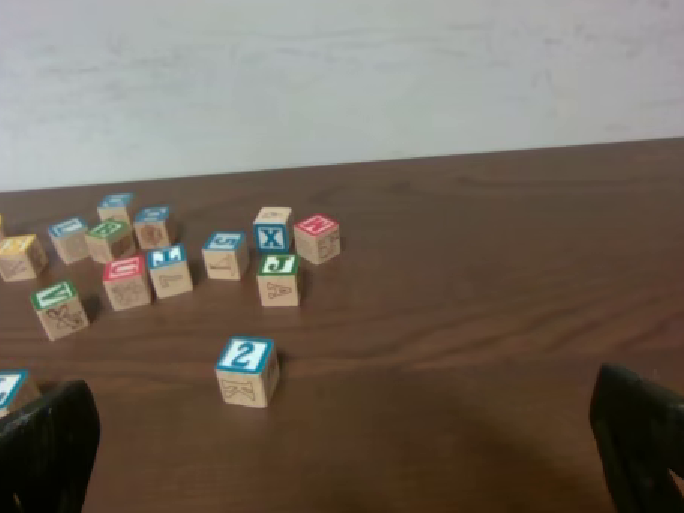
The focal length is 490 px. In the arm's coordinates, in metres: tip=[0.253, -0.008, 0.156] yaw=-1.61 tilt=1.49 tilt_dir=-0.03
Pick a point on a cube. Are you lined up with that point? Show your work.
Cube: at (59, 308)
Where the gripper would land if lowered vertically: below the picture
Error right in the picture ≈ -0.215 m
Error up in the picture ≈ 0.222 m
Picture right, in the arm's axes = (cos(yaw), sin(yaw)) = (cos(-1.61), sin(-1.61)) = (-0.039, -0.999)
Picture up, in the arm's axes = (-sin(yaw), cos(yaw)) = (0.999, -0.039)
Move = error right * picture right + error up * picture up = -0.215 * (-0.039, -0.999) + 0.222 * (0.999, -0.039) = (0.230, 0.206) m
New position = tip + move = (0.253, -0.008) + (0.230, 0.206) = (0.483, 0.198) m
Distance to move = sqrt(0.230^2 + 0.206^2) = 0.309 m
Lined up (within 0.02 m)? 0.309 >= 0.02, so no
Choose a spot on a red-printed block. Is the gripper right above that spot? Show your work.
Red-printed block: at (125, 267)
Where the gripper would land if lowered vertically: below the picture
Error right in the picture ≈ -0.178 m
Error up in the picture ≈ 0.264 m
Picture right, in the arm's axes = (cos(yaw), sin(yaw)) = (cos(-1.61), sin(-1.61)) = (-0.039, -0.999)
Picture up, in the arm's axes = (-sin(yaw), cos(yaw)) = (0.999, -0.039)
Move = error right * picture right + error up * picture up = -0.178 * (-0.039, -0.999) + 0.264 * (0.999, -0.039) = (0.271, 0.168) m
New position = tip + move = (0.253, -0.008) + (0.271, 0.168) = (0.524, 0.160) m
Distance to move = sqrt(0.271^2 + 0.168^2) = 0.319 m
Lined up (within 0.02 m)? 0.319 >= 0.02, so no
